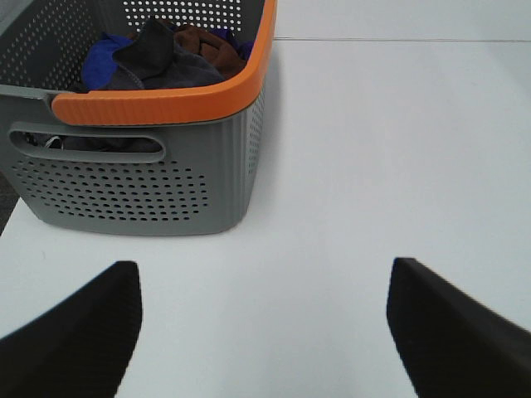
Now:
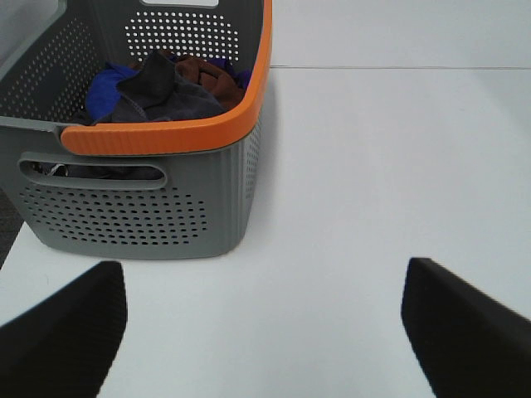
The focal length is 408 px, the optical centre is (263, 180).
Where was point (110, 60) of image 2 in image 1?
[107, 30]
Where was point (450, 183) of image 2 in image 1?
[460, 160]
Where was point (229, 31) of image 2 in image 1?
[231, 0]
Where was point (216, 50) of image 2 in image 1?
[218, 20]
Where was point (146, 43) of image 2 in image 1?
[144, 12]
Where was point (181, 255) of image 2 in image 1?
[181, 232]
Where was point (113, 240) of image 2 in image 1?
[111, 215]
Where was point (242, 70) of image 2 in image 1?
[245, 42]
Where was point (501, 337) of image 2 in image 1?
on the gripper
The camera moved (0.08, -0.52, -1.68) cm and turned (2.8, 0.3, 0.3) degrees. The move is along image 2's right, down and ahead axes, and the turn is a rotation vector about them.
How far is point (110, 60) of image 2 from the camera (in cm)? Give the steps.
In image 1: (107, 30)
Lens distortion: small
Without the rotation = (107, 30) rotated by (-2.8, -0.3, -0.3) degrees = (106, 53)
Shift in y = 53 − 60 = -7 px, too small to triangulate
Estimated depth ≈ 63.3 cm
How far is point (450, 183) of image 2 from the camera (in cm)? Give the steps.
In image 1: (460, 160)
Lens distortion: small
Without the rotation = (460, 160) rotated by (-2.8, -0.3, -0.3) degrees = (457, 179)
Shift in x = 457 − 450 = 7 px, too small to triangulate
Estimated depth ≈ 53.9 cm
